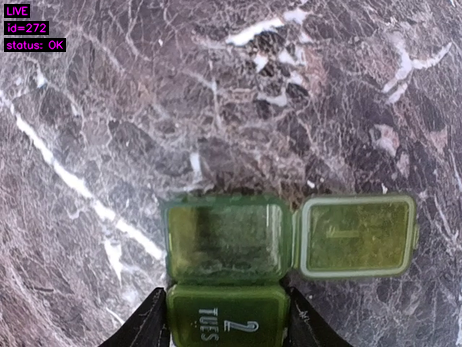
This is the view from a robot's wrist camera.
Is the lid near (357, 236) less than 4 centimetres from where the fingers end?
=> Nope.
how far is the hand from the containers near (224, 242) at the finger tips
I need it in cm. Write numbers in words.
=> Four centimetres.
